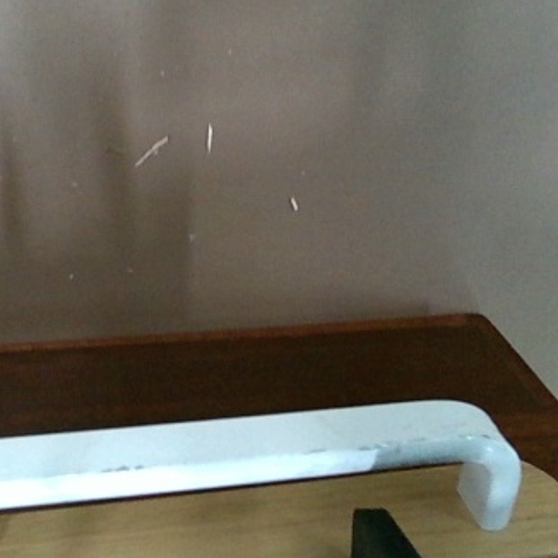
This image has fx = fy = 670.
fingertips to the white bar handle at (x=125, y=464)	0.031 meters.
